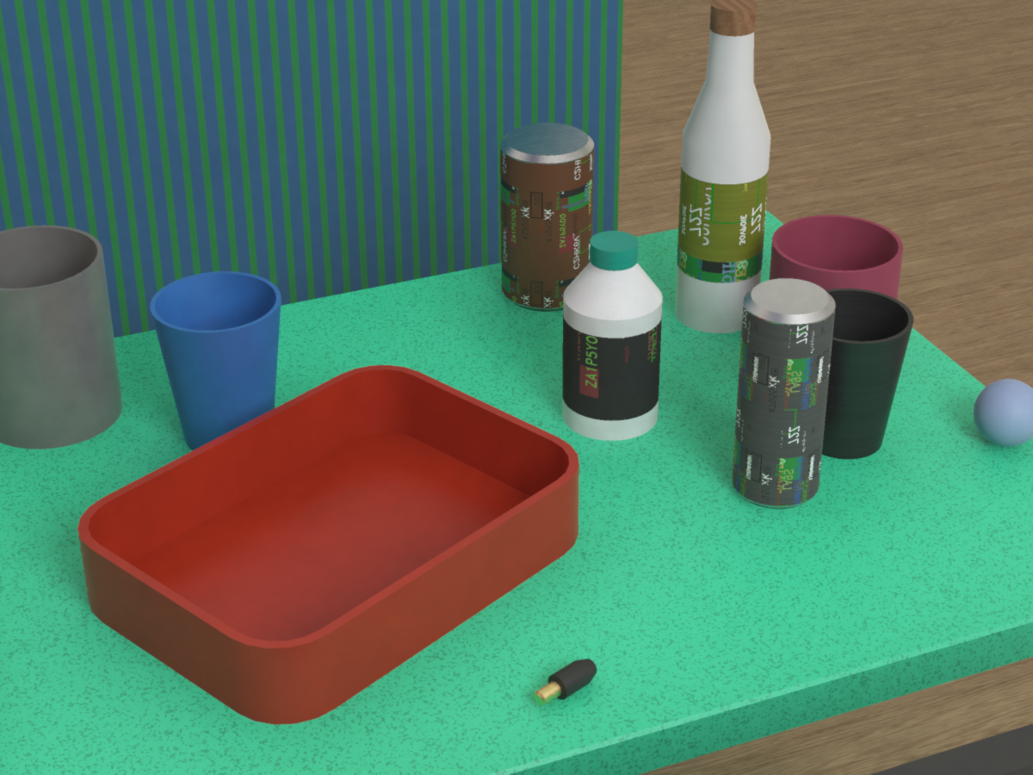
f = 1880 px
**Could a parallel gripper set to 30mm close around the cup located at column 219, row 361?**
No.

**Give me the direct distance from the bin located at column 329, row 539 to the plug located at column 566, row 681. Answer in mm. A rough figure will do.**
198mm.

**Could you tell me whether the bin would fit into a gap 130mm wide?**
No.

**Quick question, how long is the cup located at column 219, row 361 (mm)? A rough figure will do.**
102mm.

**In this image, which is closer: the cup located at column 219, row 361 or the plug?**
The plug.

**From this vantage point, how far off is the bin (mm)? A rough figure will do.**
1108mm.

